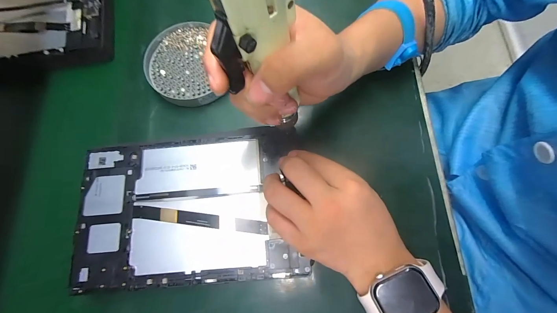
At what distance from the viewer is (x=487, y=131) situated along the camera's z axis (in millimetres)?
320

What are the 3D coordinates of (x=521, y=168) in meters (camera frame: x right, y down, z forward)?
(0.249, 0.013, 0.251)

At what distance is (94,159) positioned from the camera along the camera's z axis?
27.5 centimetres

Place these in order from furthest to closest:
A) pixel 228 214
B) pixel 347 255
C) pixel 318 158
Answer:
pixel 228 214 > pixel 318 158 > pixel 347 255

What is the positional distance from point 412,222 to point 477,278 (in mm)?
124

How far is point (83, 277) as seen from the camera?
0.241 metres

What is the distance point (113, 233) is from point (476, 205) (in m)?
0.422

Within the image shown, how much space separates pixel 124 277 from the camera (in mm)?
240

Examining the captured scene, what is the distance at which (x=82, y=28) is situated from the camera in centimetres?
33.4

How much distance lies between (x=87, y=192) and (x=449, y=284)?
1.289 ft

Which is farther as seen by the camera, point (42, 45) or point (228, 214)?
point (42, 45)

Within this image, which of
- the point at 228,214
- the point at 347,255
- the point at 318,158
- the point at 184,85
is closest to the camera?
the point at 347,255

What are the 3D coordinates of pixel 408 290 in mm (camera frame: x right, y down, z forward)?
(103, 106, 194)

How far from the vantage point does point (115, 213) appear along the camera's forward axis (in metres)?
0.260

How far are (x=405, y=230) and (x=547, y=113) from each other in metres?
0.169

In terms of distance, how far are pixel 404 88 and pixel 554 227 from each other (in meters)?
0.204

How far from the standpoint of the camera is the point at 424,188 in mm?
282

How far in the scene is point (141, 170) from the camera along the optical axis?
272mm

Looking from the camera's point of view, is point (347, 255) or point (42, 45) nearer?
point (347, 255)

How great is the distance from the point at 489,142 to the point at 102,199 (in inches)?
18.48

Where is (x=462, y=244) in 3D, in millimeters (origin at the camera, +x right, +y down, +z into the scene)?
(238, 114, 317)

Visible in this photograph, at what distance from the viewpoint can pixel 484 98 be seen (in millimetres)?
328
